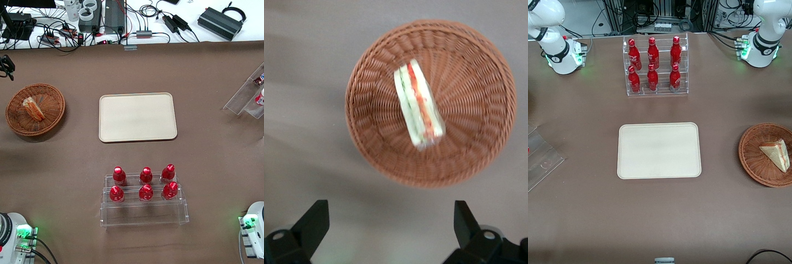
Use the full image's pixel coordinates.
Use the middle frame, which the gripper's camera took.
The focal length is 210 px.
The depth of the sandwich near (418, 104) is thirty-two centimetres.
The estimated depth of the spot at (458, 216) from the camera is thirteen centimetres.
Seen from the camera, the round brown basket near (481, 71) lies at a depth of thirty-seven centimetres.
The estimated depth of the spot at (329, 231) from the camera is fifty-three centimetres.
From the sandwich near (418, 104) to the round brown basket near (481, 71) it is fourteen centimetres.
